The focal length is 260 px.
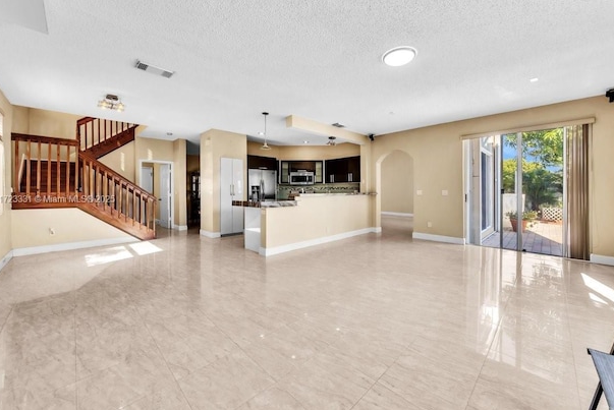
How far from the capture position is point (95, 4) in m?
2.08

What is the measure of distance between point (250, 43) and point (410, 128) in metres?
4.80

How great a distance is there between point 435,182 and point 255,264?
4480mm

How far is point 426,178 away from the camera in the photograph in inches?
244

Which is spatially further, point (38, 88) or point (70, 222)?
point (70, 222)

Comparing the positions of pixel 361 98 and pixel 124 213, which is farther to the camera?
pixel 124 213

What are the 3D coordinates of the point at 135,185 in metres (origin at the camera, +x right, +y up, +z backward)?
(-4.21, 0.48, -6.51)

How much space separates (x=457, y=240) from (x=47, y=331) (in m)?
6.54

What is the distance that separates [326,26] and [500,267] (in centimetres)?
419

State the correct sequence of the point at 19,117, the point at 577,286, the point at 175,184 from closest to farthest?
the point at 577,286 → the point at 19,117 → the point at 175,184

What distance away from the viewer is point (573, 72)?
324 cm

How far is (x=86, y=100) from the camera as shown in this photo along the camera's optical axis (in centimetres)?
422

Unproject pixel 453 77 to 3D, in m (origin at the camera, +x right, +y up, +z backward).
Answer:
(1.94, 1.69, -3.39)

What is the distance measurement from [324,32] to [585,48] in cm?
280

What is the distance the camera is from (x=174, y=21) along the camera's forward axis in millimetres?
2282

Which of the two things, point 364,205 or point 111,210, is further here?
point 364,205

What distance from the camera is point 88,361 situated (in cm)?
188

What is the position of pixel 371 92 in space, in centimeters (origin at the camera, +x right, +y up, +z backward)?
(98, 171, -391)

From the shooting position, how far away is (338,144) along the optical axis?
899cm

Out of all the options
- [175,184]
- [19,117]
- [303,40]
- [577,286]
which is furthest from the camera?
[175,184]

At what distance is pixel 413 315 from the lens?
2507mm

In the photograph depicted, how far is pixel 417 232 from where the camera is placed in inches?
252

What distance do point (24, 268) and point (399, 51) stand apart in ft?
20.3
